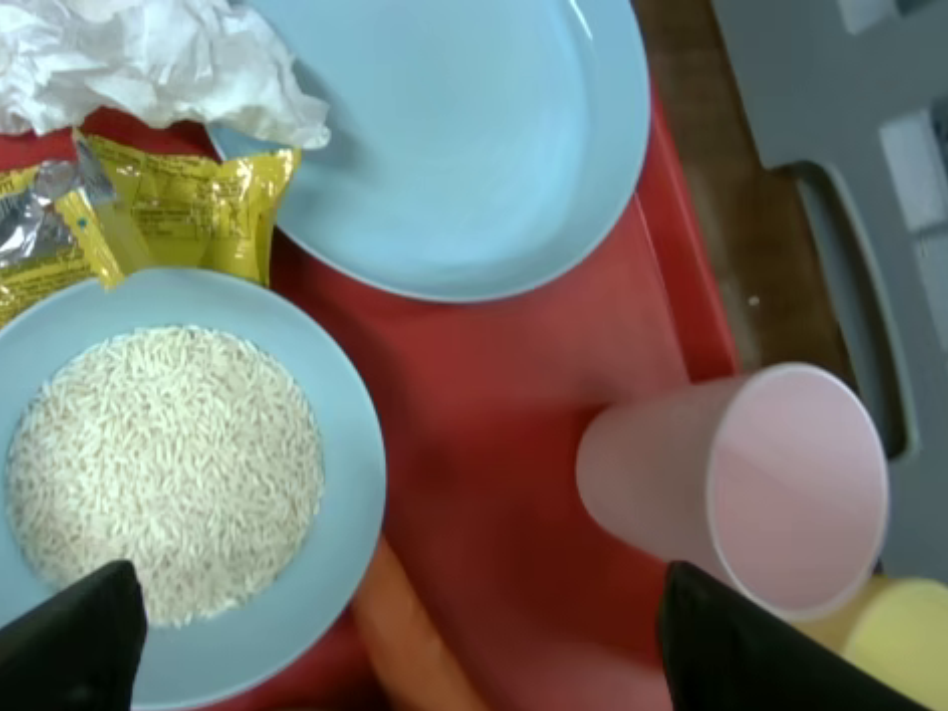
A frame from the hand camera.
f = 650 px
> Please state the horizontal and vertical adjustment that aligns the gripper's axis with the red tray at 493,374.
Right 3.5cm; down 4.6cm.
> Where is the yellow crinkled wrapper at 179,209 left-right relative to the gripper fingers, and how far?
Left 6.7cm.
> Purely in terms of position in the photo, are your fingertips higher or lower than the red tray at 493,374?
Lower.
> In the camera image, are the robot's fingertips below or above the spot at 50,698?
Above.
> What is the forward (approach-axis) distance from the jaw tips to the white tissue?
12.6cm.
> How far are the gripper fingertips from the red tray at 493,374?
17.1cm.
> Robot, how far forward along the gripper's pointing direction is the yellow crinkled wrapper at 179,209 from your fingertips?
12.4cm.
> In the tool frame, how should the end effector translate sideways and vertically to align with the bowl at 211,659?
Left 5.6cm; down 8.9cm.
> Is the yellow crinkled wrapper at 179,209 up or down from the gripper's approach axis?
Up.
